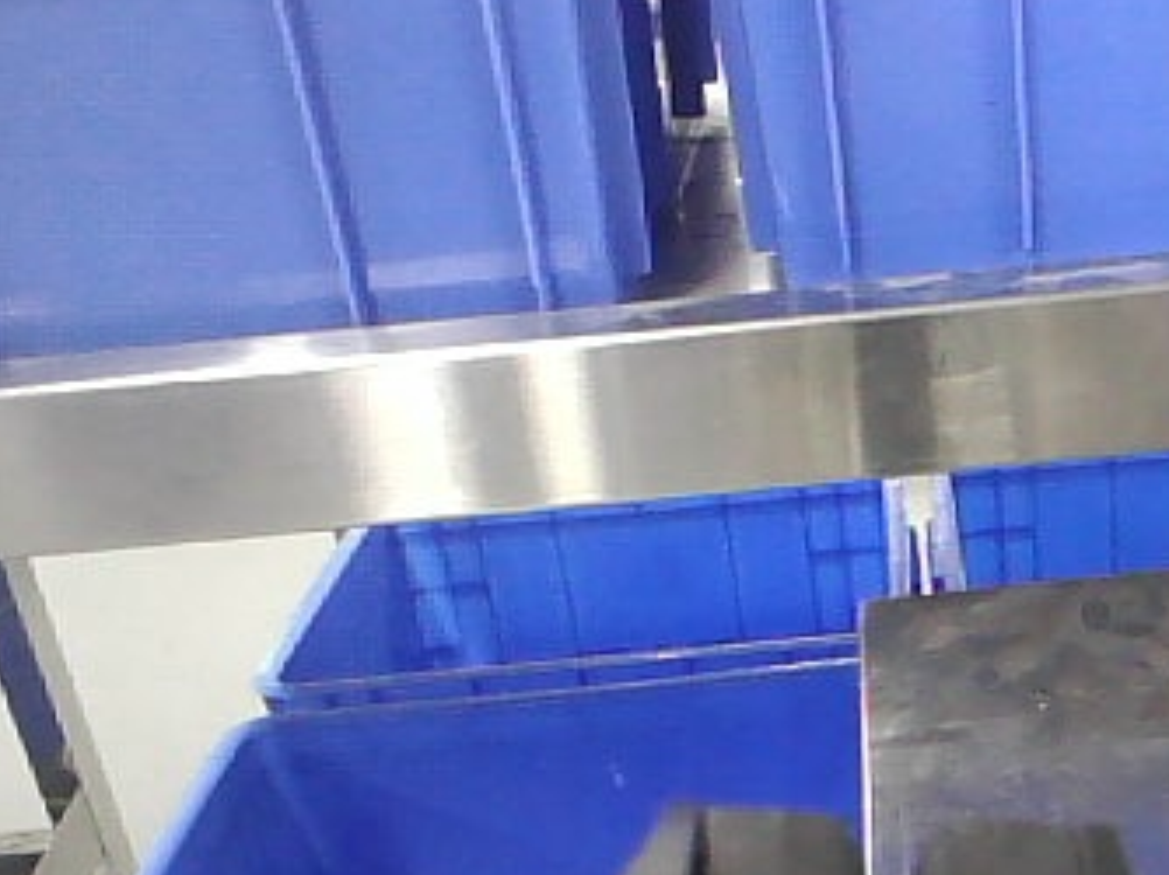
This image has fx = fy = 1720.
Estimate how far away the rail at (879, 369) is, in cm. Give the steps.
Real span ≈ 5.6 cm
Endpoints: (874, 309), (889, 473)
Span in the image = √((889 - 874)² + (473 - 309)²) = 165 px
Depth = focal length · real span / span in the image = 1720 · 5.6 / 165 = 58.4 cm
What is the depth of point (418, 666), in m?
1.44
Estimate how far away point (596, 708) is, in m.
1.11
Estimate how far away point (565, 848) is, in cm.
115.5
